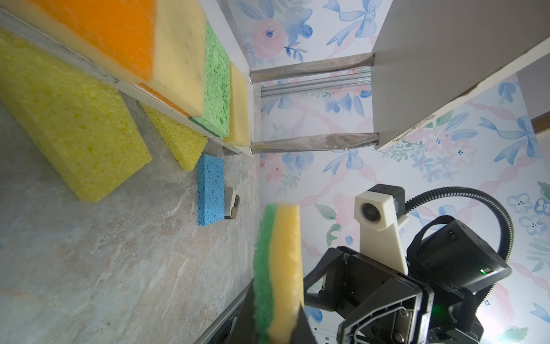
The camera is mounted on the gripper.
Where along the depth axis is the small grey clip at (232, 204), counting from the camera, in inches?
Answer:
17.0
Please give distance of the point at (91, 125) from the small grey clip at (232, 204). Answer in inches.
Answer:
11.5
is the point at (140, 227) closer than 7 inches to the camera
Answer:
no
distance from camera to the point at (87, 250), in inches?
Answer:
6.8
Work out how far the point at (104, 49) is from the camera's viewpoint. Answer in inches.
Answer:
4.5
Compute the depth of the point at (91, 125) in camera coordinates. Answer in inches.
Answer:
6.5
